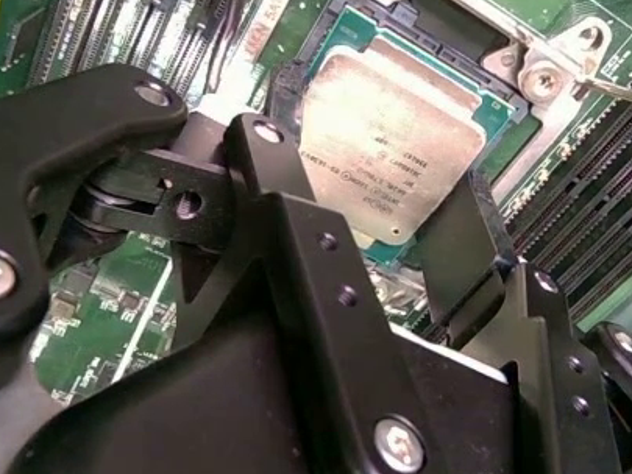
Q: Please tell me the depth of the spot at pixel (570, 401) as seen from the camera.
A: 9.0 cm
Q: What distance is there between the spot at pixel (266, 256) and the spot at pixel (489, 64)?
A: 7.7 cm
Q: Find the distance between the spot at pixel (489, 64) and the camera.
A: 13.6 cm
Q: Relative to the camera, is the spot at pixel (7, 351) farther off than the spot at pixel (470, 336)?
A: no
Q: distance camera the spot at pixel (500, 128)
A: 14.2 cm
